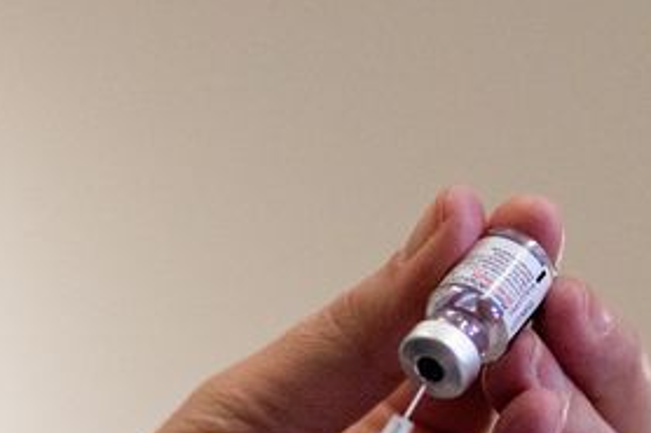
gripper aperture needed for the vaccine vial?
1.6 cm
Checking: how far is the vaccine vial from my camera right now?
51.8 cm
